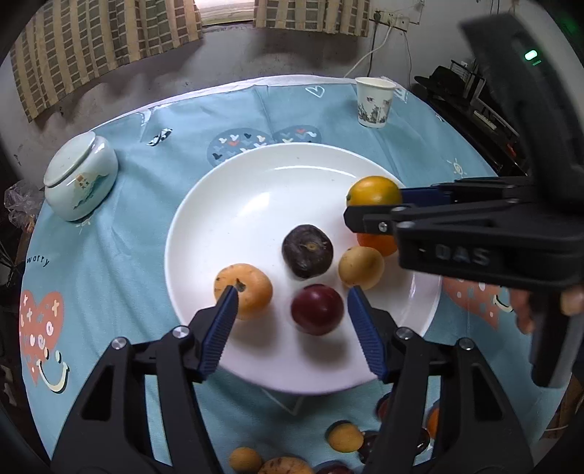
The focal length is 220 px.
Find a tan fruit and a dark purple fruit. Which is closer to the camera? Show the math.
Tan fruit: pixel (246, 290), depth ~ 15.5 cm
Dark purple fruit: pixel (307, 250), depth ~ 18.0 cm
Compare the depths: 15.5 < 18.0
Closer to the camera: tan fruit
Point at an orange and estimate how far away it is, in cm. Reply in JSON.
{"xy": [376, 243], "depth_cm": 17.8}
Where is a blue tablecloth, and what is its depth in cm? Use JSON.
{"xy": [120, 226], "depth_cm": 21.0}
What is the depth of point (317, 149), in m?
0.250
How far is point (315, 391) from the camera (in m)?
0.119
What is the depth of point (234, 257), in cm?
19.9
